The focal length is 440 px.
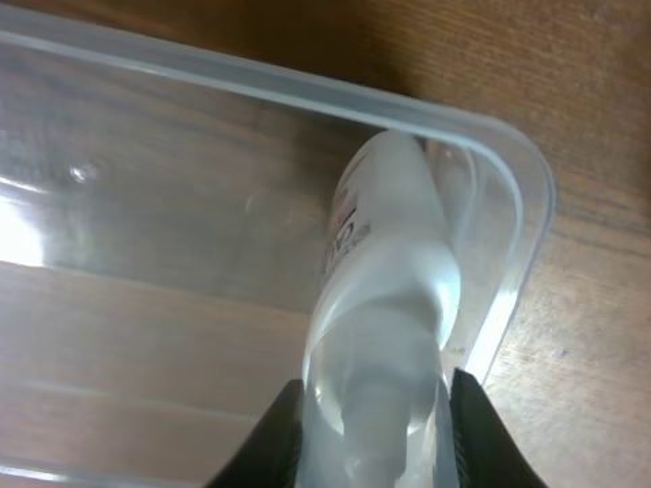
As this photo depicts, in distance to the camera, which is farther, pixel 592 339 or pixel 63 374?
pixel 63 374

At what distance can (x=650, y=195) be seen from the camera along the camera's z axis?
19.2 centimetres

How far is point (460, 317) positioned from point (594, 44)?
13.7 cm

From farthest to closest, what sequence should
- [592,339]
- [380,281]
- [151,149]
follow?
1. [592,339]
2. [151,149]
3. [380,281]

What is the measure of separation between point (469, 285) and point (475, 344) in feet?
0.122

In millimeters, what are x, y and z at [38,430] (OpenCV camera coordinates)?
(-179, 117, 285)

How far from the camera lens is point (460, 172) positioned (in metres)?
0.193

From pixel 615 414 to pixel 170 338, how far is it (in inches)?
10.13

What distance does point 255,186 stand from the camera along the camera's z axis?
207mm

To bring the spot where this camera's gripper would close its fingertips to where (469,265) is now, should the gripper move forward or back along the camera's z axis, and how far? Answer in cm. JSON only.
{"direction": "forward", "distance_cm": 11.8}

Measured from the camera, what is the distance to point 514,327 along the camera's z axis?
0.226 meters

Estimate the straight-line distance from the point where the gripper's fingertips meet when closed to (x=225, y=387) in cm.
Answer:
18.2

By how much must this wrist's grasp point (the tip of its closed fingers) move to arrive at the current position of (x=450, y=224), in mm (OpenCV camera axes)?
(54, -44, 110)

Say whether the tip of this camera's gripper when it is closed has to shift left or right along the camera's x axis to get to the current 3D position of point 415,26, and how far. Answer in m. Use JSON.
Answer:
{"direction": "right", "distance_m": 0.031}

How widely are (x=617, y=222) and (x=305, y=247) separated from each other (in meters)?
0.149

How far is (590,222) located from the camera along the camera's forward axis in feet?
0.654

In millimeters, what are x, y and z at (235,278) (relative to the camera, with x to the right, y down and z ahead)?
(-45, 18, 228)

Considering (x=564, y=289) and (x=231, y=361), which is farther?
(x=231, y=361)

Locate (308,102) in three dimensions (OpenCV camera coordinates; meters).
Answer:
(-0.007, -0.061, 0.189)

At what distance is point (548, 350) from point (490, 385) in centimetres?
3.8

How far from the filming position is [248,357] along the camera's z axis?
0.812 feet

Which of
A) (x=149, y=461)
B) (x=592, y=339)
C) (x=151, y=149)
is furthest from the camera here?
(x=149, y=461)

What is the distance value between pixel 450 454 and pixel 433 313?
0.111 ft

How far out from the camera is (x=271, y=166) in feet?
0.663

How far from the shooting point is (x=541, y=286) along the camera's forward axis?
0.215 meters

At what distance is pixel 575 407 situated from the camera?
24.4 centimetres

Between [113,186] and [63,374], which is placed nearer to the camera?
[113,186]
